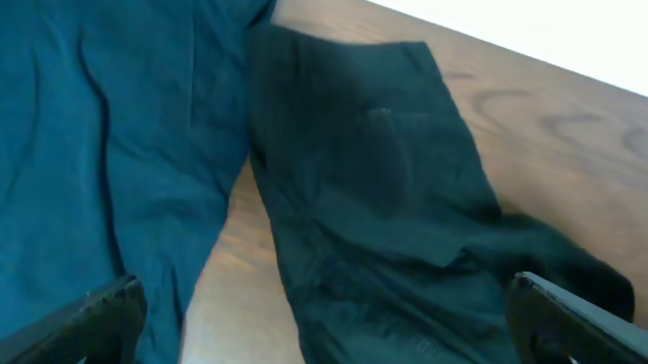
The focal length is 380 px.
The distance separating the navy garment seen at [55, 124] from the fingertips is 27.5 cm.
